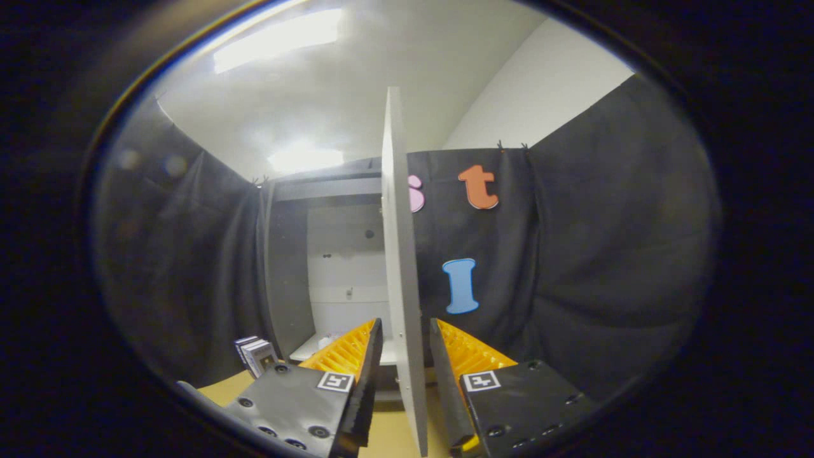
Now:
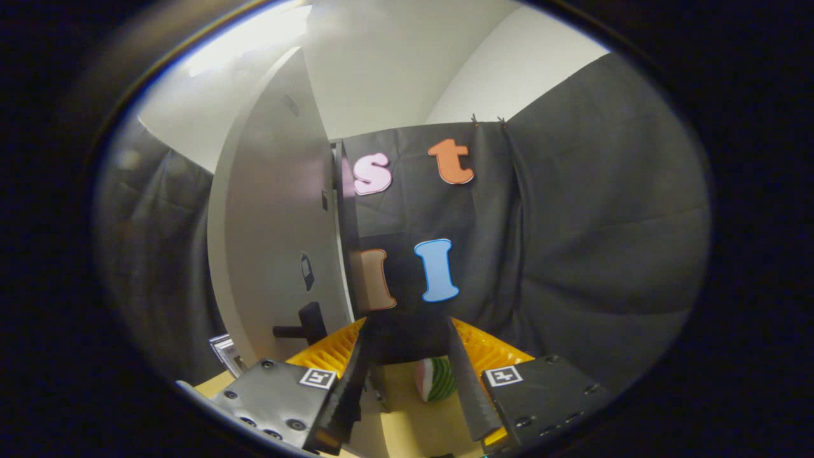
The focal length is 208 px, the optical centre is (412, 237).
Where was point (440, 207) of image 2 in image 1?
[467, 229]
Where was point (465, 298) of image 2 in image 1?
[483, 311]
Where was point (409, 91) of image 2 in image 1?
[434, 109]
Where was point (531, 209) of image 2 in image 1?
[547, 233]
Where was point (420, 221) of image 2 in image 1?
[448, 241]
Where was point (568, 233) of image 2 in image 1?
[578, 257]
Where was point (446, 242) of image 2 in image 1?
[471, 261]
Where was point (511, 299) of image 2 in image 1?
[525, 313]
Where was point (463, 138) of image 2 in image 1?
[490, 165]
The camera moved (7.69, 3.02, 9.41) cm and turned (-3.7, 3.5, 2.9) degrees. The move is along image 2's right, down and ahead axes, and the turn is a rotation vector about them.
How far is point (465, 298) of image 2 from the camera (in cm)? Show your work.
In image 1: (483, 311)
Lens distortion: too large to triangulate
Depth ~ 83.8 cm
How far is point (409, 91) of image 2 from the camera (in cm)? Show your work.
In image 1: (434, 109)
Lens distortion: too large to triangulate
Depth ~ 153.9 cm
